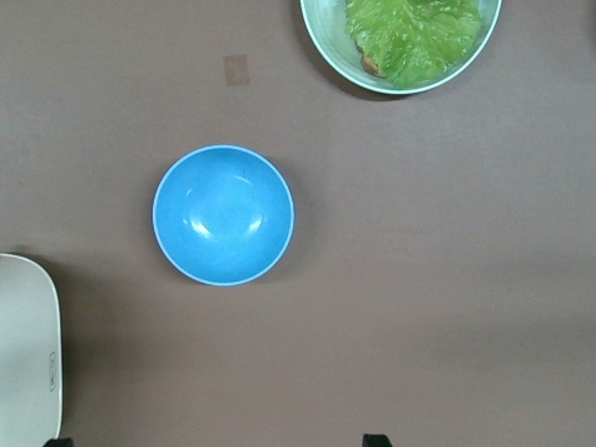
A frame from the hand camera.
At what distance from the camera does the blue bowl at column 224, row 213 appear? around 19.7 in
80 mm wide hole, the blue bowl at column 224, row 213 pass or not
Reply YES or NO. NO
